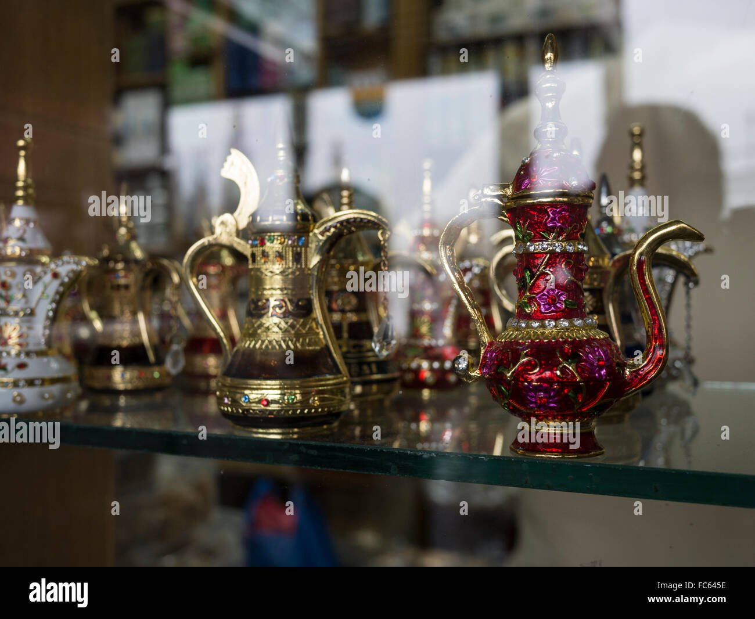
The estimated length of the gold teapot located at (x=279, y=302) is 4.0 inches.
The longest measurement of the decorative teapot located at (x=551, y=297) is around 5.1 inches.
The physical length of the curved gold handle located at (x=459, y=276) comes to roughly 2.1 inches.
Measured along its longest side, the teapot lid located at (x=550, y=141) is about 1.9 inches.
